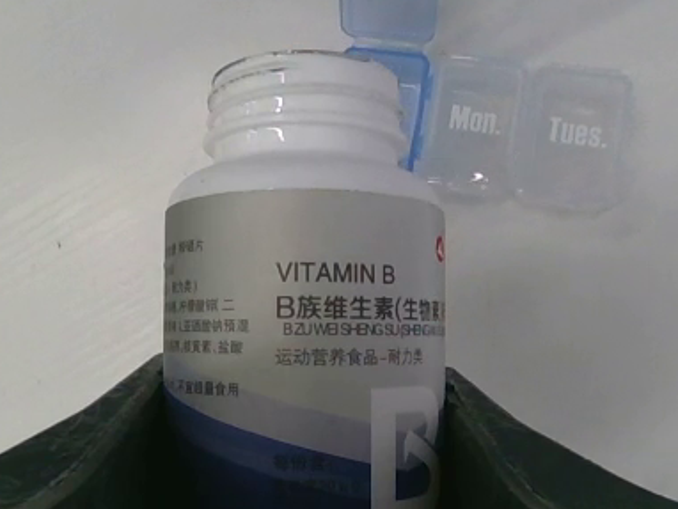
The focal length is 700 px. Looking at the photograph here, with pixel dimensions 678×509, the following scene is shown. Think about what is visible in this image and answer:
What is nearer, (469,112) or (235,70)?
(235,70)

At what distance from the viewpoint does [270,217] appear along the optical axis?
0.343 feet

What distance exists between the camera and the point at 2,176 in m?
0.249

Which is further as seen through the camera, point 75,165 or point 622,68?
point 75,165

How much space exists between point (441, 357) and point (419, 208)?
0.025m

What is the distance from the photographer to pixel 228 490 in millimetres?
101

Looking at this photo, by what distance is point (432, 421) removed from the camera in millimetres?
110

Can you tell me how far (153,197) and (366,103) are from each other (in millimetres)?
140

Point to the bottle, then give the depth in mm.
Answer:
[281, 483], 99 mm

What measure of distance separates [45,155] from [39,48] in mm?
40

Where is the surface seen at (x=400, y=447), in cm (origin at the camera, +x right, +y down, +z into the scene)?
(0.9, 2.9, 10.4)

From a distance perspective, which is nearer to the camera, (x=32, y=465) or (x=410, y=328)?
(x=32, y=465)

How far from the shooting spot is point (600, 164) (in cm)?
22.1

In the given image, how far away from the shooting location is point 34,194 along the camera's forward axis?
0.246 meters

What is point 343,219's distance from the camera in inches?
4.14

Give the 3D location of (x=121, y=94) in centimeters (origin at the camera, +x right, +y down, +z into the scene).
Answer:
(-7.7, -5.6, 24.6)

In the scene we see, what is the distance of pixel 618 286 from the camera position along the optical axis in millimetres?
216
